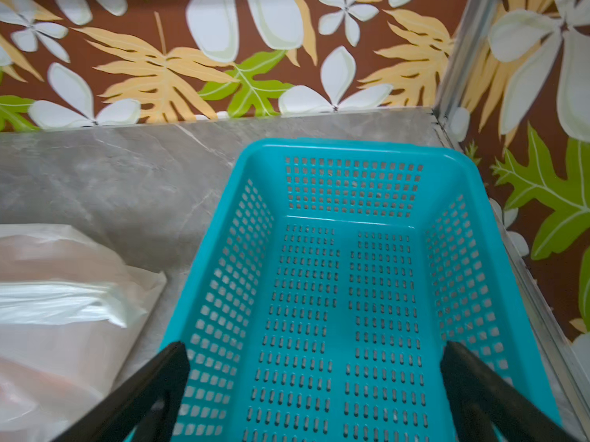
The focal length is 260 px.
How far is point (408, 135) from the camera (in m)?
0.478
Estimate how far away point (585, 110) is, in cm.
28.0
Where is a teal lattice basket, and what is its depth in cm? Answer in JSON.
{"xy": [351, 266], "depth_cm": 33.4}
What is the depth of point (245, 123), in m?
0.515
